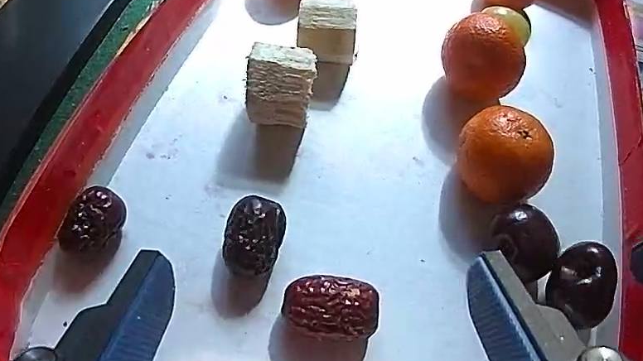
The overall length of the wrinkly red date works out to 2.9cm.
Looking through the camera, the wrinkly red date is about 14.5cm away.
